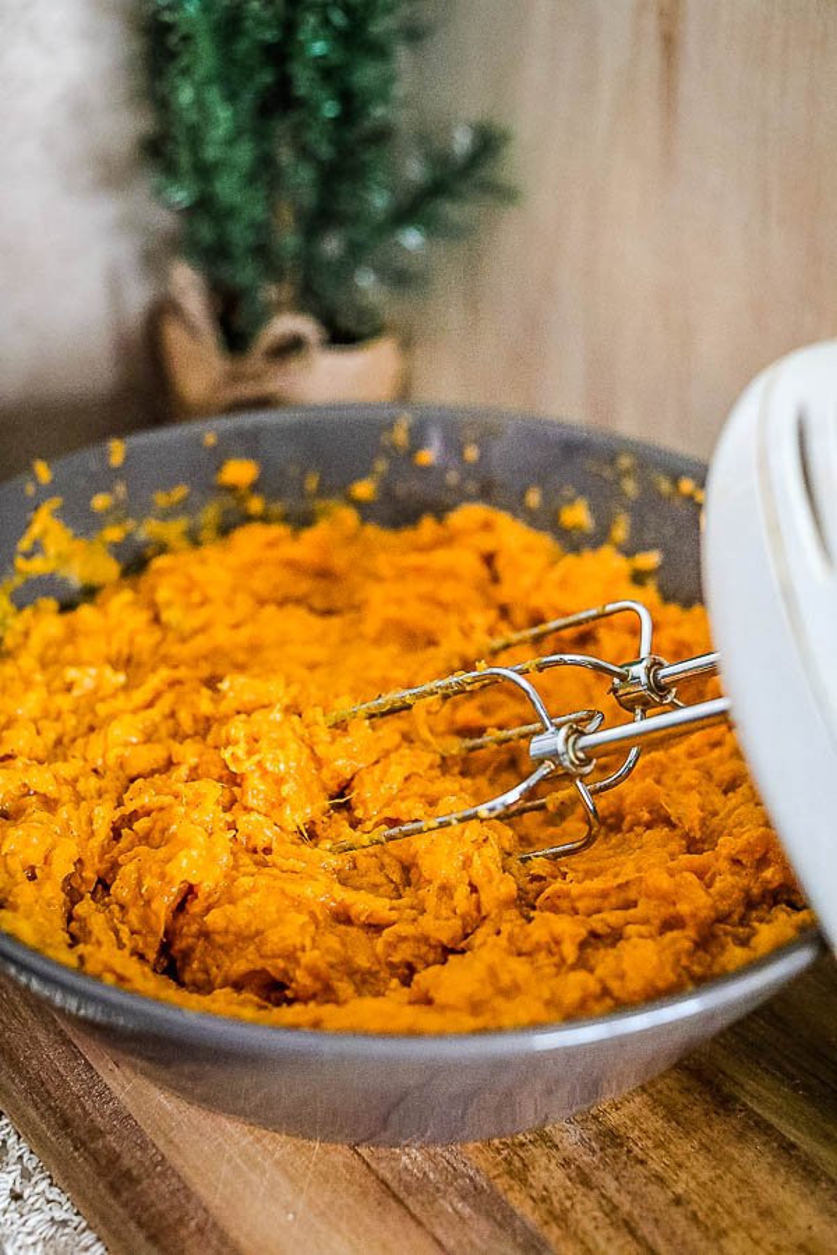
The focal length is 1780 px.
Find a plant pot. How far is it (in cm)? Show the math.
Position in the image: (267, 363)
Edges: (158, 343), (403, 379)
Span in the image = √((403 - 158)² + (379 - 343)²) = 248 px
Actual span ≈ 10.5 cm
Distance = focal length · actual span / span in the image = 1780 · 10.5 / 248 = 75.4 cm
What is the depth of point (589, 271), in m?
0.75
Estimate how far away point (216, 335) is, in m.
0.76
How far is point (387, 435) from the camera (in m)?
0.68
